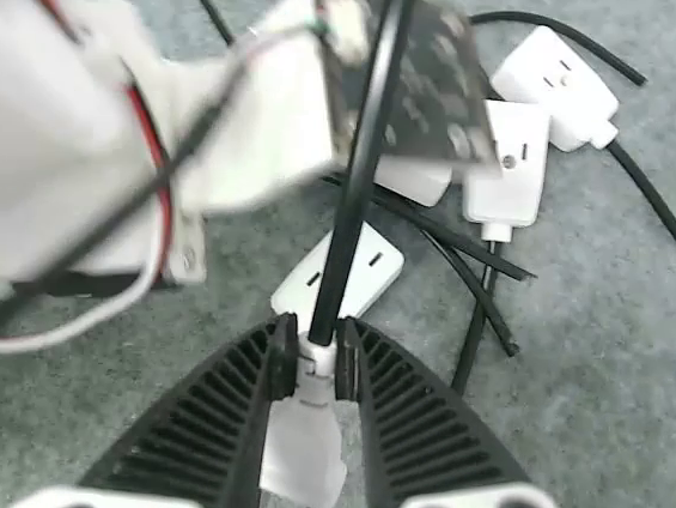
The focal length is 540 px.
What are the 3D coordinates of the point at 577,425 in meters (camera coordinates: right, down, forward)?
(0.097, 0.069, 0.218)

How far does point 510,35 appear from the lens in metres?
0.257

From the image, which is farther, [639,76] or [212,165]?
[639,76]

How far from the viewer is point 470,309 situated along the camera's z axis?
0.227 metres

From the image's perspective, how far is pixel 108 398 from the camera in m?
0.212

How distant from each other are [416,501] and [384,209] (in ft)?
0.543

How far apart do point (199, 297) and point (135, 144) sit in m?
0.118

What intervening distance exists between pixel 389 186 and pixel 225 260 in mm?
76

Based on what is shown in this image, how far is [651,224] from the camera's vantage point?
239 mm

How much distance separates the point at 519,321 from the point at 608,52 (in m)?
0.139

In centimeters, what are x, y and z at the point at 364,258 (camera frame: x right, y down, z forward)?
(1.0, 0.2, 20.9)

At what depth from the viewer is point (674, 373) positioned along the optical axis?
0.734 ft

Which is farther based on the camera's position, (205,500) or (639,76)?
(639,76)

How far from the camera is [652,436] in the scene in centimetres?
21.8

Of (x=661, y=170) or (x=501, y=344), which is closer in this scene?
(x=501, y=344)

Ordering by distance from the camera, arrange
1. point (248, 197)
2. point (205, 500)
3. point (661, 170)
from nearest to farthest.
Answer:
point (205, 500) < point (248, 197) < point (661, 170)

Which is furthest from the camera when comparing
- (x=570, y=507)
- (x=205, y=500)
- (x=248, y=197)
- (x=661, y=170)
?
(x=661, y=170)

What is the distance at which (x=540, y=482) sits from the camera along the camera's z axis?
0.212m

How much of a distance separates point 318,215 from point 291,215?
0.012 meters

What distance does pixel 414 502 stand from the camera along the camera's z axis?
7.8 cm

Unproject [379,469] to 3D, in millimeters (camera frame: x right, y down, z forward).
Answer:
(7, 34, 86)

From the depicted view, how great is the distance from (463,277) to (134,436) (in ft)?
0.531

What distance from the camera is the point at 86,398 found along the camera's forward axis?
212 mm
